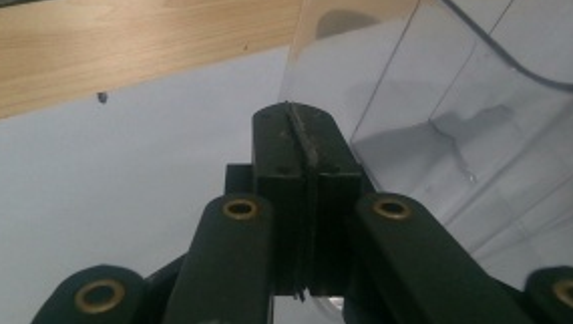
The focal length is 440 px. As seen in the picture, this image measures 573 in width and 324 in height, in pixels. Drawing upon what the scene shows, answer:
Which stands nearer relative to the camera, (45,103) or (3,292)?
(3,292)

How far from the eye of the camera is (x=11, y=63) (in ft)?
0.67

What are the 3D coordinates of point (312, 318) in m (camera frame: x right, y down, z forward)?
(0.008, 0.049, 0.140)

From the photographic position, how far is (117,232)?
14.4 centimetres

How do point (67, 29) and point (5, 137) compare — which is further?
point (67, 29)

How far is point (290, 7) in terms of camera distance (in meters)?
0.27

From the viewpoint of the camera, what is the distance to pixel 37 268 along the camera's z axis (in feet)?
0.43

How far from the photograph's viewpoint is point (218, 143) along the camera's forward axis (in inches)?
6.81

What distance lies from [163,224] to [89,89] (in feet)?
0.31

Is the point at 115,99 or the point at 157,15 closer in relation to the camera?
the point at 115,99

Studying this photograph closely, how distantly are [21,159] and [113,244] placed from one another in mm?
50

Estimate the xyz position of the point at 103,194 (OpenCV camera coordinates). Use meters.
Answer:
(-0.065, 0.012, 0.151)

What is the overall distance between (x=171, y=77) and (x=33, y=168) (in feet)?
0.23

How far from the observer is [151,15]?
24.2 cm

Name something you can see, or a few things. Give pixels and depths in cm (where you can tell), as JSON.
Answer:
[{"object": "clear wall", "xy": [378, 83]}, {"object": "wooden strip", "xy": [19, 65], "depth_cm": 20.2}]

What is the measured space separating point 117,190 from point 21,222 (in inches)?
1.29

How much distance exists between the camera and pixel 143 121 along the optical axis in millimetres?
172

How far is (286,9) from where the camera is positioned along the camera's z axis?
0.27m
